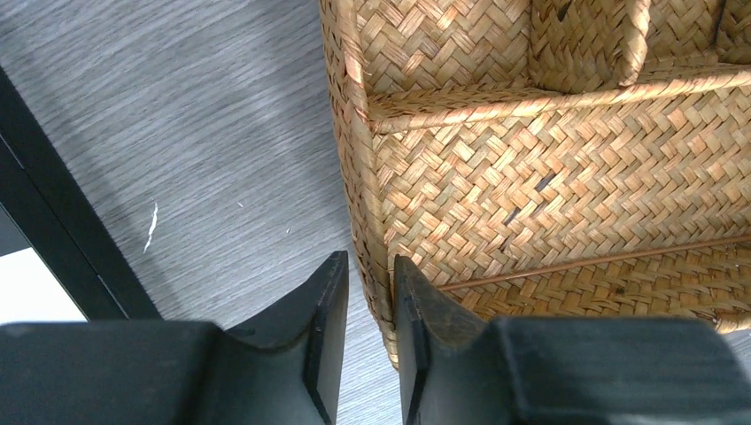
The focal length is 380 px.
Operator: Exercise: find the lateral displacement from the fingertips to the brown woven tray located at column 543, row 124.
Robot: 0.079 meters to the right
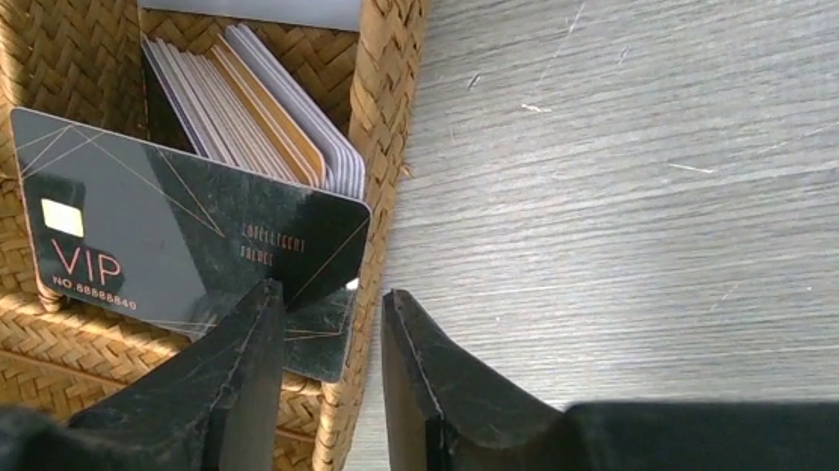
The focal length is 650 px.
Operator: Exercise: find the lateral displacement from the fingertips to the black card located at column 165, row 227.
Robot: 0.039 meters to the left
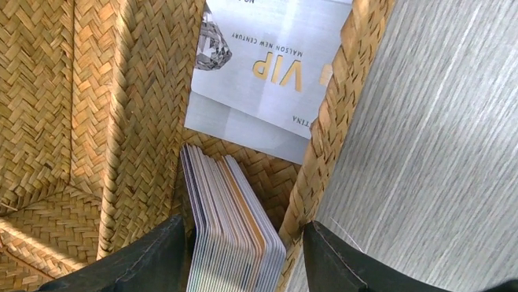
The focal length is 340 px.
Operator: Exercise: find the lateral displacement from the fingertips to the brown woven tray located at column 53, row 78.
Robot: 0.115 meters to the left
